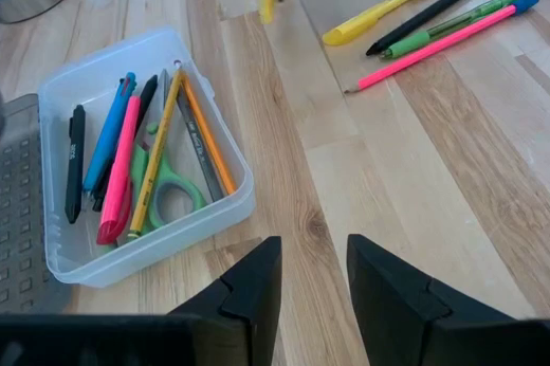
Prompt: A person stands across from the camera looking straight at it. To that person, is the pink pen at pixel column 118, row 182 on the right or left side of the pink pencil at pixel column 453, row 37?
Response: right

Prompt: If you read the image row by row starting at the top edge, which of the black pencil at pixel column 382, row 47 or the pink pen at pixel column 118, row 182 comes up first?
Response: the black pencil

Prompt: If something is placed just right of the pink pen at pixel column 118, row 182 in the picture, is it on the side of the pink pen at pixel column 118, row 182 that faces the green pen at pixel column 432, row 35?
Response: yes

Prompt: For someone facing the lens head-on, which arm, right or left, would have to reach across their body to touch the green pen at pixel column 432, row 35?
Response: right

